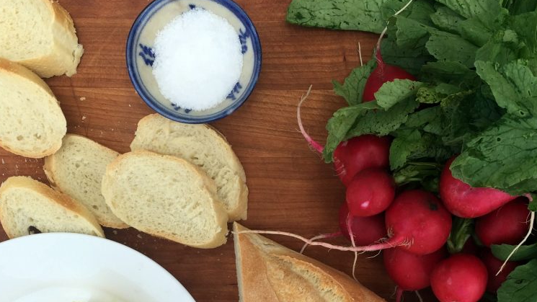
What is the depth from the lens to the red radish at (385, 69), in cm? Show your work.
Edge pixels: (386, 27), (412, 80)
Actual span parallel to the image plane ≈ 3.6 cm
Span in pixels = √((412 - 386)² + (80 - 27)²) = 59 px
Focal length ≈ 670 px
Distance from the camera = focal length · actual span / span in pixels = 670 · 3.6 / 59 = 40.9 cm
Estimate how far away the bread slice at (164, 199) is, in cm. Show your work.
Edge pixels: (102, 179), (228, 216)
Actual span parallel to the image plane ≈ 8.8 cm
Span in pixels = √((228 - 102)² + (216 - 179)²) = 131 px
Distance from the camera = focal length · actual span / span in pixels = 670 · 8.8 / 131 = 45.0 cm
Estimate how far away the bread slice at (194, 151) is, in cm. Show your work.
Edge pixels: (137, 123), (247, 200)
Actual span parallel to the image plane ≈ 9.2 cm
Span in pixels = √((247 - 137)² + (200 - 123)²) = 134 px
Distance from the camera = focal length · actual span / span in pixels = 670 · 9.2 / 134 = 46.0 cm
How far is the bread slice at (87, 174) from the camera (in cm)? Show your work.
Edge pixels: (44, 159), (128, 226)
Actual span parallel to the image plane ≈ 7.4 cm
Span in pixels = √((128 - 44)² + (226 - 159)²) = 107 px
Distance from the camera = focal length · actual span / span in pixels = 670 · 7.4 / 107 = 46.3 cm
